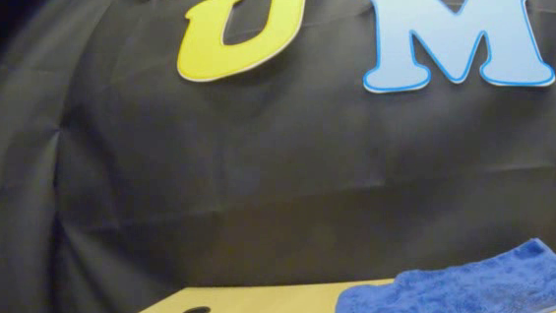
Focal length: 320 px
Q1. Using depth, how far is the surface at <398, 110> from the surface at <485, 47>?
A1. 0.234 meters.

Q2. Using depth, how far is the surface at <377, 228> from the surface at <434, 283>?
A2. 0.177 meters.

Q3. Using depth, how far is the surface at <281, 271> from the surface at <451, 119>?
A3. 0.464 meters.

